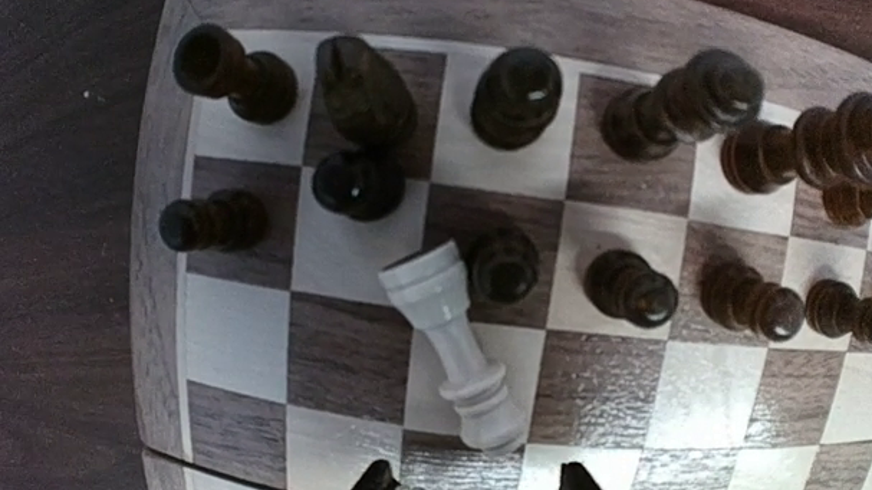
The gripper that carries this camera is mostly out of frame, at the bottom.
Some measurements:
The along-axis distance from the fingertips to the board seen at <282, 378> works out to 0.023m.
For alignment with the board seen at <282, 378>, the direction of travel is left.
